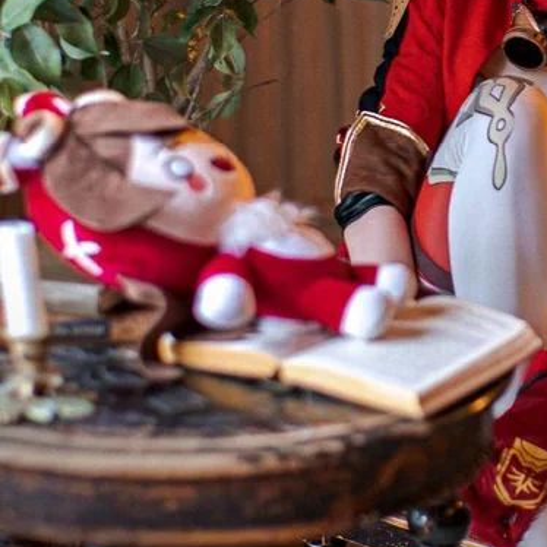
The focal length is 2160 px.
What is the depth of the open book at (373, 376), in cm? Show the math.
Edges: (180, 366), (517, 318)
True size ~ 25.0 cm
Size in the image = sqrt((517 - 180)**2 + (366 - 318)**2) = 340 px
Depth = focal length * true size / size in the image = 2160 * 25.0 / 340 = 158.8 cm
